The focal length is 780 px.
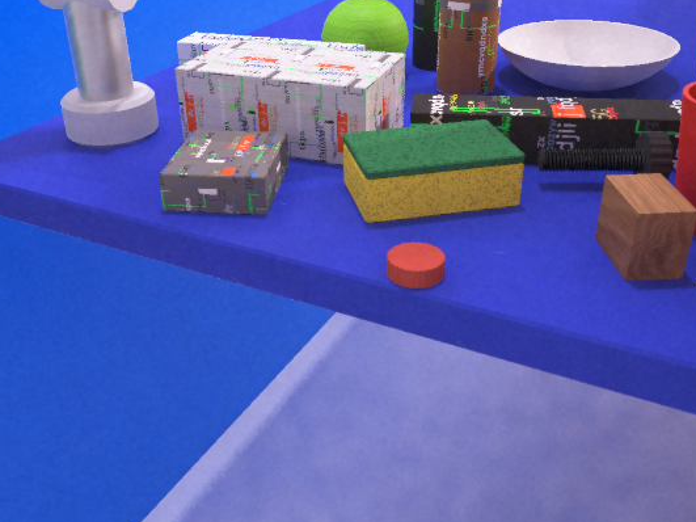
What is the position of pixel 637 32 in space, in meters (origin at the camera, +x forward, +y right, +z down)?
(0.779, 0.284, -0.225)

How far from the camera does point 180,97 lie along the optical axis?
613mm

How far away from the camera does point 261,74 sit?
0.58 metres

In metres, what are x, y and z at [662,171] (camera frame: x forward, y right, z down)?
(0.524, 0.208, -0.060)

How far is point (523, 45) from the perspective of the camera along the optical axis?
78.9 centimetres

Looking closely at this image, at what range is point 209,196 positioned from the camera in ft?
1.69

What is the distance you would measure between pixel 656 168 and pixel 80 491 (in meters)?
0.88

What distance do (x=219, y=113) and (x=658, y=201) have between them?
332 mm

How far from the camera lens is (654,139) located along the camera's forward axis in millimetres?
527

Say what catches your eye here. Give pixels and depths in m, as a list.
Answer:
- can [469,13]: 0.669 m
- cap [416,265]: 0.438 m
- box [226,172]: 0.511 m
- block [645,227]: 0.426 m

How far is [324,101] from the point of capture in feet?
1.86

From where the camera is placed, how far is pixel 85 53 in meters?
0.60

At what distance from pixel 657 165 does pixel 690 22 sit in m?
0.50

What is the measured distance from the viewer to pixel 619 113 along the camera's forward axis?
566 mm
